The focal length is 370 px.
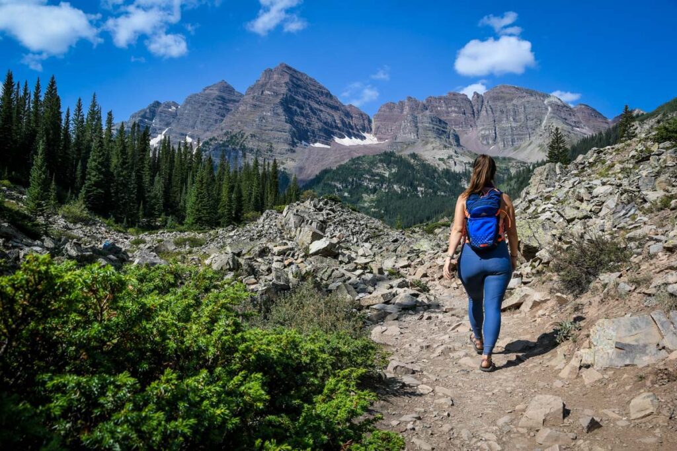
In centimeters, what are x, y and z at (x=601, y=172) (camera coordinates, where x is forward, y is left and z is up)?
(1748, -1252, 251)

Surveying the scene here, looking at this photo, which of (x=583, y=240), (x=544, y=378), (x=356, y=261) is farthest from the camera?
(x=356, y=261)

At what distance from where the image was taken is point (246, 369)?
10.5 feet

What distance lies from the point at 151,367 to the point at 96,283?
717mm

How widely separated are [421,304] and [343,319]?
2837 mm

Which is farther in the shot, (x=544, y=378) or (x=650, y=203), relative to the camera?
(x=650, y=203)

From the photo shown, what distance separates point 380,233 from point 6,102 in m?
61.8

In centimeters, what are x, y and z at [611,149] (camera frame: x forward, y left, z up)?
(2217, -1647, 458)

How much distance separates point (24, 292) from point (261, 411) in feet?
6.49

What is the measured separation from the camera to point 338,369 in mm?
5047

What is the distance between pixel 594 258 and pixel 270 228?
19141 mm

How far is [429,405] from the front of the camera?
4.64 m

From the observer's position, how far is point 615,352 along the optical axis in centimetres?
441

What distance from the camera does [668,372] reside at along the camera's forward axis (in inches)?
150

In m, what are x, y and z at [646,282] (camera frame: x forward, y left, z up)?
(5.53, -4.63, -0.85)

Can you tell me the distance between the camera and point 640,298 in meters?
5.32

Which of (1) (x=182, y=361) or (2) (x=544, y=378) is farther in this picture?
(2) (x=544, y=378)

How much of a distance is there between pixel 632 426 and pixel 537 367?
168 cm

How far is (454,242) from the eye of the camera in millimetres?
5285

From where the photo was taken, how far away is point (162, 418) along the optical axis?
1963 mm

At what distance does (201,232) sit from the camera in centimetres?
4078

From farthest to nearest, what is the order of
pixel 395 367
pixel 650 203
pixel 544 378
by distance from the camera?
pixel 650 203, pixel 395 367, pixel 544 378

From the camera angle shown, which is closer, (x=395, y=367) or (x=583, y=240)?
(x=395, y=367)
